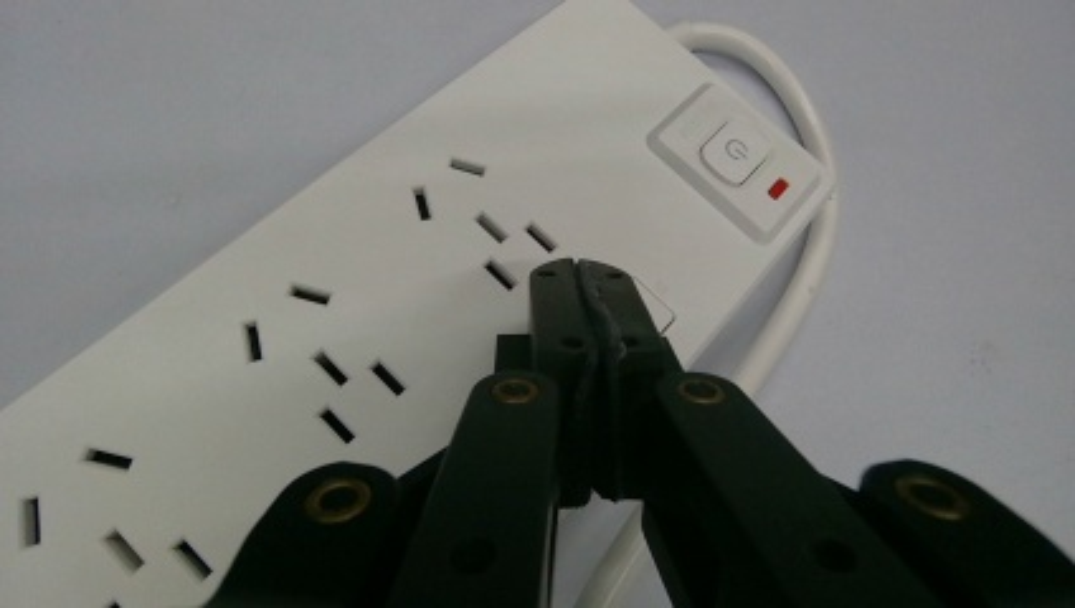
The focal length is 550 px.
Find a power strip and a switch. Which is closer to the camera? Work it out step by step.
Power strip: at (302, 361), depth ≈ 10.6 cm
Switch: at (736, 148), depth ≈ 13.4 cm
Compare the depths: 10.6 < 13.4
Closer to the camera: power strip
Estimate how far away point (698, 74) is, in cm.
14.2
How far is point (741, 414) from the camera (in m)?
0.070
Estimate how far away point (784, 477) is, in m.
0.060
